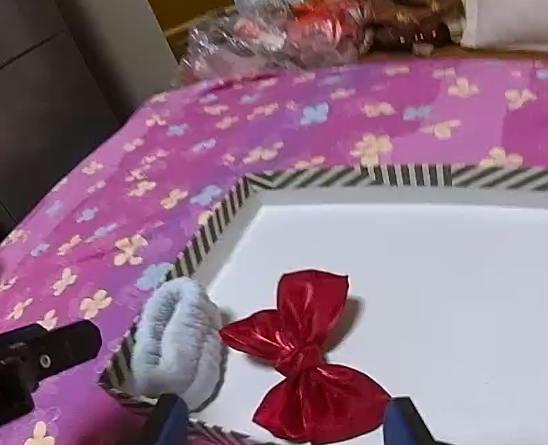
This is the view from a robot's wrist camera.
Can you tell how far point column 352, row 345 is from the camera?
About 23.5 cm
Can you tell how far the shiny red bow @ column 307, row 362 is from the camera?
About 21.3 cm
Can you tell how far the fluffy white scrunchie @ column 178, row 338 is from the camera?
About 23.1 cm
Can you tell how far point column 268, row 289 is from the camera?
About 29.8 cm
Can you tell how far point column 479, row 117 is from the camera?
About 39.7 cm
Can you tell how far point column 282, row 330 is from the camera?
About 23.4 cm
